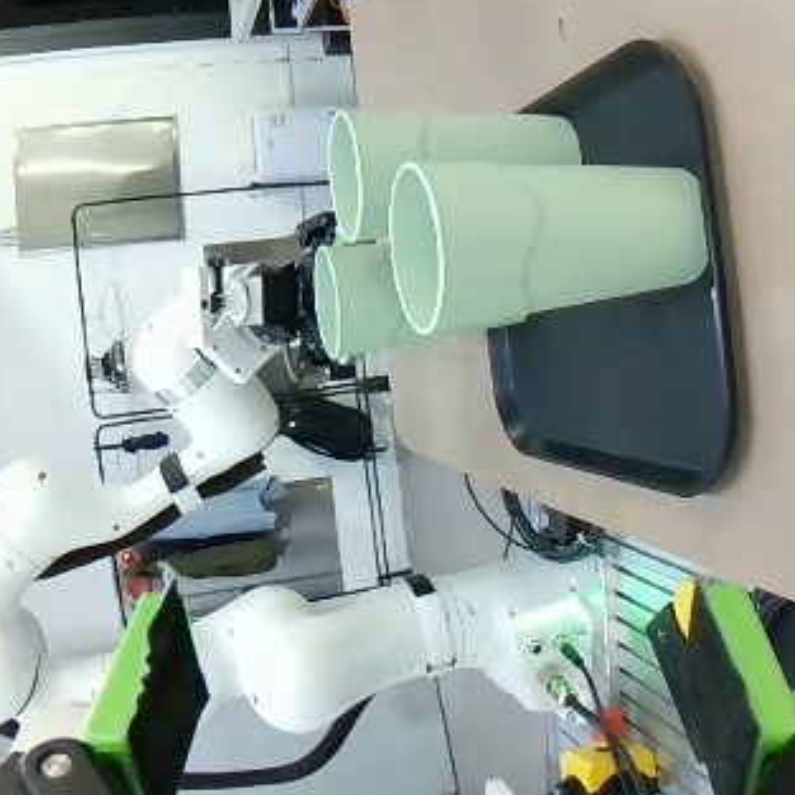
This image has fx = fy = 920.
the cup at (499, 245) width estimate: 71 mm.
